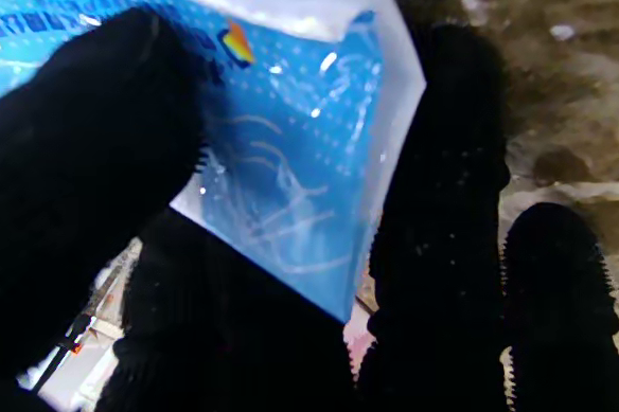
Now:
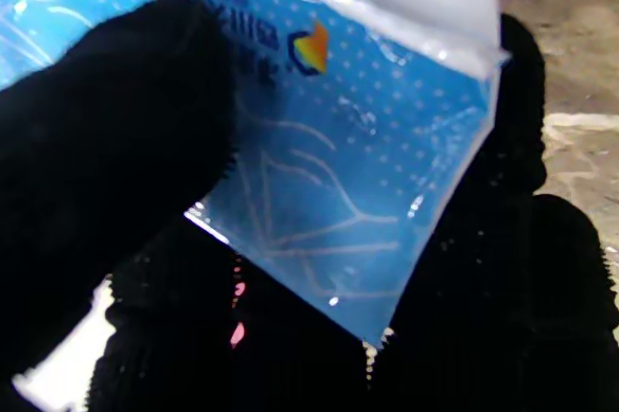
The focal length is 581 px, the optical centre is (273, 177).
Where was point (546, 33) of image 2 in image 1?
hidden
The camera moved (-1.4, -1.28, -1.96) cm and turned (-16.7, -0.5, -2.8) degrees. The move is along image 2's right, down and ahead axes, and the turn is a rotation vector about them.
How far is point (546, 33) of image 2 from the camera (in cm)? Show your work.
In image 1: hidden, so can't triangulate
Depth by eye ≈ 10.3 cm
